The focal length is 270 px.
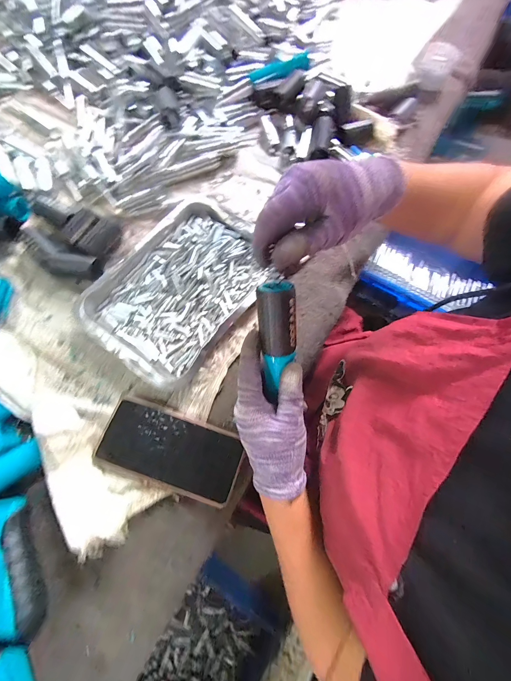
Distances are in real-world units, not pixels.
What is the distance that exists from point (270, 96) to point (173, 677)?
1220mm

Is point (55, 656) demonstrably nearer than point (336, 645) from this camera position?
No

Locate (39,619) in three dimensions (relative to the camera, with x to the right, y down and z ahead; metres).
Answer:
(-0.202, 0.261, 0.265)

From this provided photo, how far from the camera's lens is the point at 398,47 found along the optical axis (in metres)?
0.83

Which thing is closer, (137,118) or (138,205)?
(138,205)

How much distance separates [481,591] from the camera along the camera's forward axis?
0.14 m

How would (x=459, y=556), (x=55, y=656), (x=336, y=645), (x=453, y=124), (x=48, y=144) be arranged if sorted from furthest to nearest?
(x=453, y=124) > (x=48, y=144) > (x=55, y=656) > (x=336, y=645) > (x=459, y=556)

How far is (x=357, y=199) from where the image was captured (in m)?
0.19

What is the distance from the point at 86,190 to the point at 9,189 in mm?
99

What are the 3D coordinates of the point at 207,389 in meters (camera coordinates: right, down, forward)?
(-0.059, 0.059, 0.337)

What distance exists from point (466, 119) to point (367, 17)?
442 millimetres

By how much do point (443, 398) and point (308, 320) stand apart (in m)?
0.21

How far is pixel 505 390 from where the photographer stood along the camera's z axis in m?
0.17

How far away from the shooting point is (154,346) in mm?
351

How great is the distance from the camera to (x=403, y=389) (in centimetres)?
22.7

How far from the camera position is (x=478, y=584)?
0.14m

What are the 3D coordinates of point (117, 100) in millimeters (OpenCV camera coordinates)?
(-235, -413, 444)

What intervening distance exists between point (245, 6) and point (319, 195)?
61.0cm

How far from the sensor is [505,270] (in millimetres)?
252

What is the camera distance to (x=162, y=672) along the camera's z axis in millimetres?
620

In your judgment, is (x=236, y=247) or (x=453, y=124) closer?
(x=236, y=247)

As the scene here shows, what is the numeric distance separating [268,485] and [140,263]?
32.0cm

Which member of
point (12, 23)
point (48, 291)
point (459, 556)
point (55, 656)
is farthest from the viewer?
point (12, 23)
